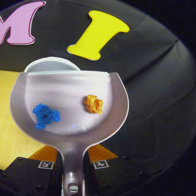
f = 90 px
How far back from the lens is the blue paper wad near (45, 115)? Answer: It's 13.6 centimetres away.
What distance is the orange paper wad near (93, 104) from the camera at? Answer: Approximately 16.7 centimetres.
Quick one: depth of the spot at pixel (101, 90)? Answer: About 19.1 centimetres from the camera.
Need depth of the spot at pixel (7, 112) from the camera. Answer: It's about 24.0 centimetres away.
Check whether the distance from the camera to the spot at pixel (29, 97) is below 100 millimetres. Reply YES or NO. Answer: NO.
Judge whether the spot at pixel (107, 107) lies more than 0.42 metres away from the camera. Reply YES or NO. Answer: NO.
